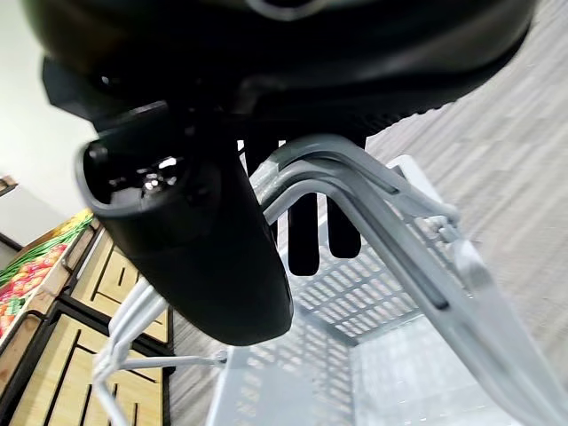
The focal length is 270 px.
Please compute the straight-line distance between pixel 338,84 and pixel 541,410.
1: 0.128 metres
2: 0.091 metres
1
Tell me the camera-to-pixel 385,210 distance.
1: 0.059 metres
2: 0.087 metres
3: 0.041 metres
2
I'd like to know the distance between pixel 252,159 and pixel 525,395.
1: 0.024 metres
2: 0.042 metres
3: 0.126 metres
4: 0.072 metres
3
